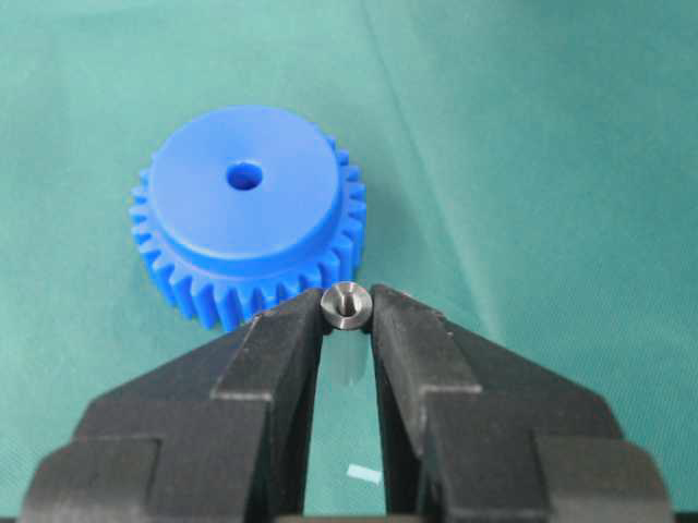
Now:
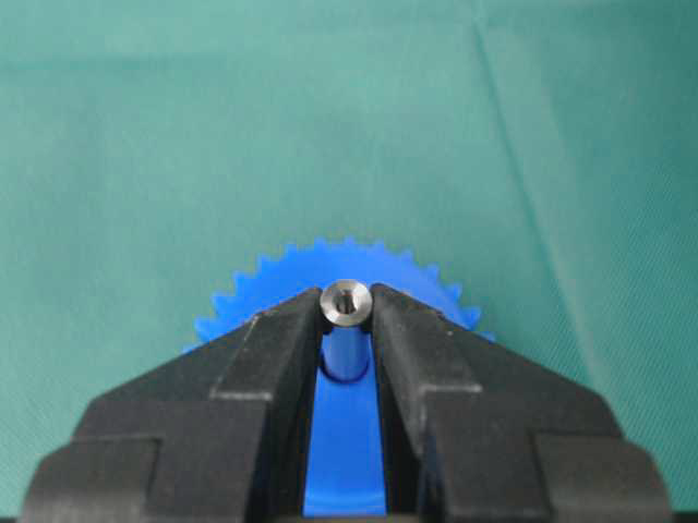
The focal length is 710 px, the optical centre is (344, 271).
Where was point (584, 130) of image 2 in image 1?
[435, 36]
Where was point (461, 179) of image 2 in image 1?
[343, 74]
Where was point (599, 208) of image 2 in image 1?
[446, 87]
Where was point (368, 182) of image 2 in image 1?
[272, 80]
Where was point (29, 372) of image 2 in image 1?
[22, 219]
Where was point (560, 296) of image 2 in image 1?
[417, 146]
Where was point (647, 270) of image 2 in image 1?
[481, 125]
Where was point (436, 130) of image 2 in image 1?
[323, 43]
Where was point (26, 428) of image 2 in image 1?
[21, 256]
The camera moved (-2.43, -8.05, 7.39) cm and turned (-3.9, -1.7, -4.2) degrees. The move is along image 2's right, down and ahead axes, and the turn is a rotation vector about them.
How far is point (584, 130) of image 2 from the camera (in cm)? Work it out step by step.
Same point in image 1: (435, 36)
Lens distortion: small
Corrected for the turn = (435, 36) rotated by (3.9, 1.7, 4.2) degrees = (478, -12)
Shift in y = -12 - 130 = -142 px
Pixels from centre = -12 - 271 = -283 px
Depth = (focal length * move down - pixels from centre * move ahead) / shift = (710 * (-8.05) - (-283) * 7.39) / (-142) = (-5715.5 - (-2091.37)) / (-142) = -3624.13 / (-142) = 25.5 cm
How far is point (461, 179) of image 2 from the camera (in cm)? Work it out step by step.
Same point in image 1: (343, 74)
Lens distortion: small
Corrected for the turn = (343, 74) rotated by (3.9, 1.7, 4.2) degrees = (381, 22)
Shift in y = 22 - 179 = -157 px
Pixels from centre = 22 - 271 = -249 px
Depth = (focal length * move down - pixels from centre * move ahead) / shift = (710 * (-8.05) - (-249) * 7.39) / (-157) = (-5715.5 - (-1840.11)) / (-157) = -3875.39 / (-157) = 24.7 cm
